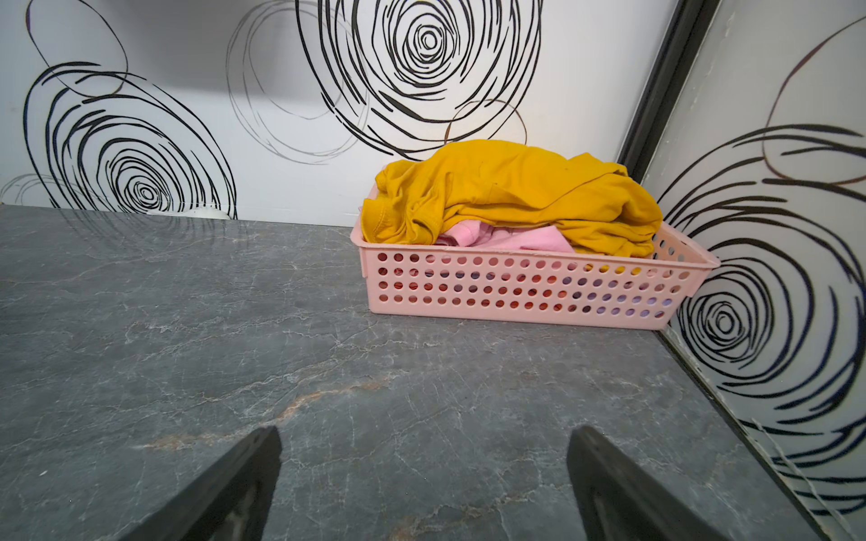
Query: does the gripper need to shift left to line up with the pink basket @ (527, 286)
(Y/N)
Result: N.
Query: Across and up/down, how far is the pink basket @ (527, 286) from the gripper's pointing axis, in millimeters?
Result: 98 mm right / 56 mm down.
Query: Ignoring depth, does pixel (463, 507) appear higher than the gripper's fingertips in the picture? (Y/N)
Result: N.
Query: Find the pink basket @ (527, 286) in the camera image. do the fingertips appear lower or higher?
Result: Lower.
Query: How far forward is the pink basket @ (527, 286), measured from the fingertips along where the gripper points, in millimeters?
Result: Around 194 mm.
